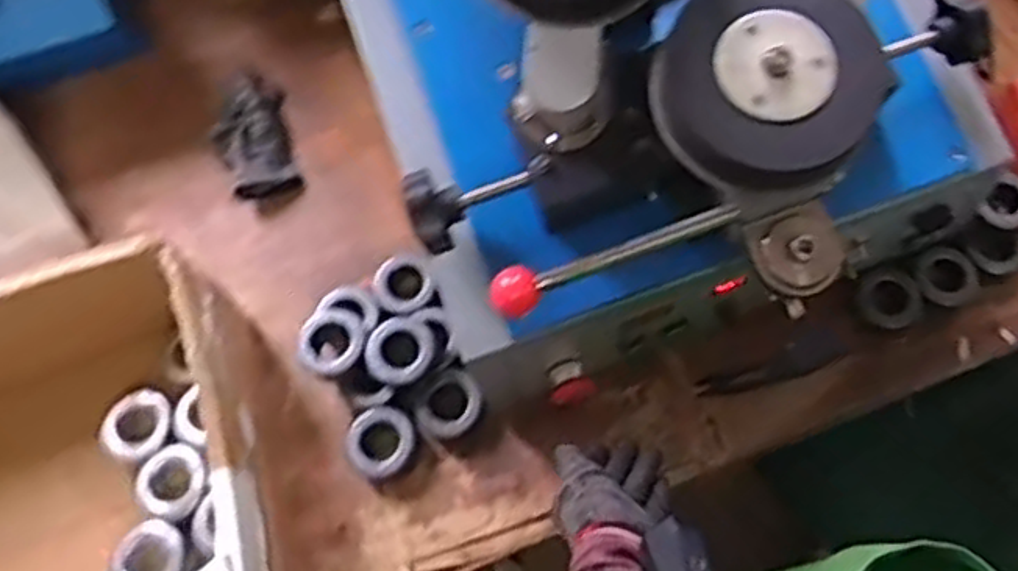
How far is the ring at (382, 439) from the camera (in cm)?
85.7
